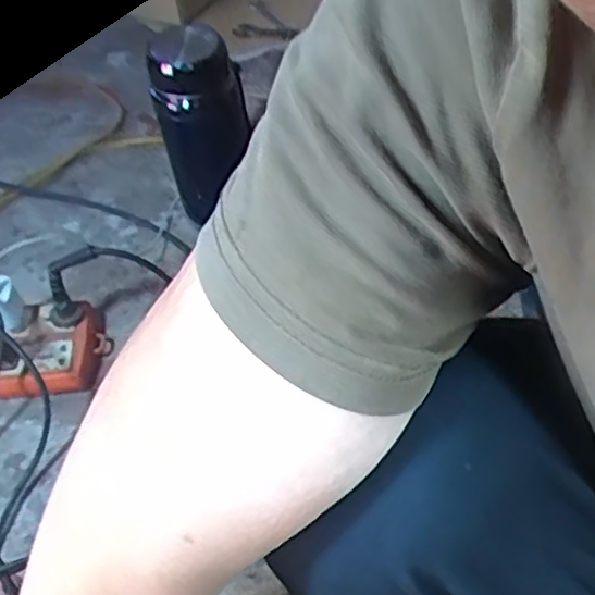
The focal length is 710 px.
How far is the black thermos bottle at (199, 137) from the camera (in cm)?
83.1
